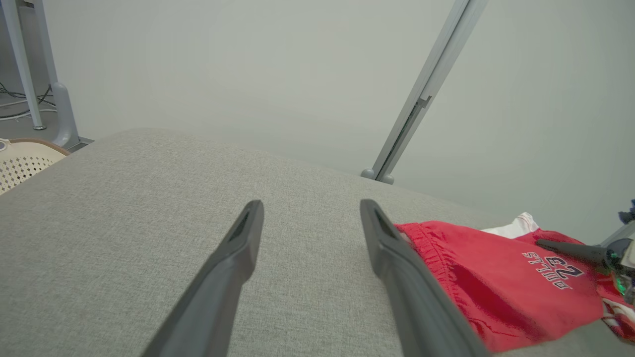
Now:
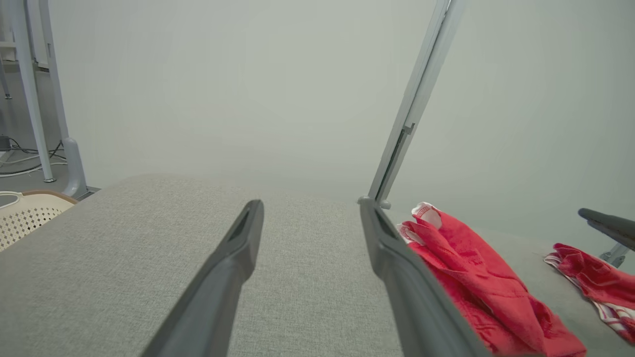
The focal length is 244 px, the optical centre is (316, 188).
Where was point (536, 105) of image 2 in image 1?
[560, 89]
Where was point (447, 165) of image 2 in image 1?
[457, 143]
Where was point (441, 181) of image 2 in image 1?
[449, 159]
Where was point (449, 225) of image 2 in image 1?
moved
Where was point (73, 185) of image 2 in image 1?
[64, 134]
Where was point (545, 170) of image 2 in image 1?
[556, 158]
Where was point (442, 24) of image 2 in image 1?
out of view
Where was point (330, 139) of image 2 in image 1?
[339, 105]
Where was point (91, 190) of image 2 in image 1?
[83, 141]
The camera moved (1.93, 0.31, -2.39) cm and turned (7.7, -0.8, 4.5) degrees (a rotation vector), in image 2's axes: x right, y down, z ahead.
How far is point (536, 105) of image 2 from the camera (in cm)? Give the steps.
Match in image 1: (560, 89)
Lens distortion: too large to triangulate
Depth ≈ 68.6 cm
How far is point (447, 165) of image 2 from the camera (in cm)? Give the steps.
Match in image 1: (457, 143)
Lens distortion: small
With the camera's turn undone = (457, 143) rotated by (-7.7, 0.8, -4.5) degrees = (456, 165)
Parallax in x = 456 - 447 = 9 px, too small to triangulate
Depth ≈ 77.5 cm
